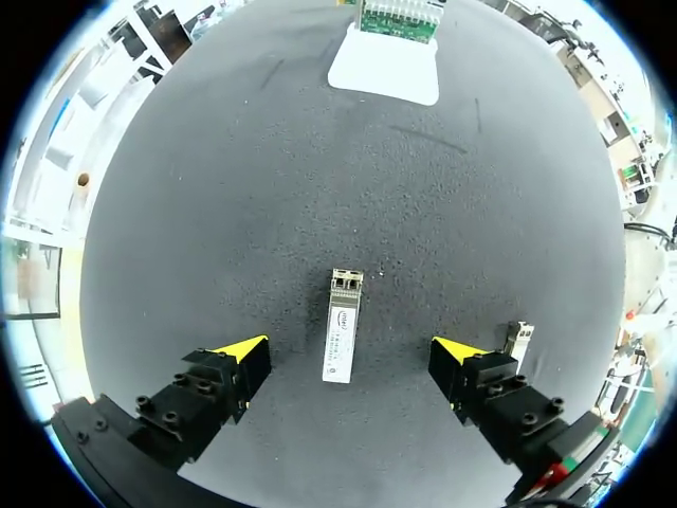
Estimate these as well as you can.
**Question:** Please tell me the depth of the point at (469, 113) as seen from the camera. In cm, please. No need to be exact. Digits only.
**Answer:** 13

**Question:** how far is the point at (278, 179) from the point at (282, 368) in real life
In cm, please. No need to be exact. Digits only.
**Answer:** 11

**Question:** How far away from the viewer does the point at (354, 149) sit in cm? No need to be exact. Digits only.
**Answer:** 12

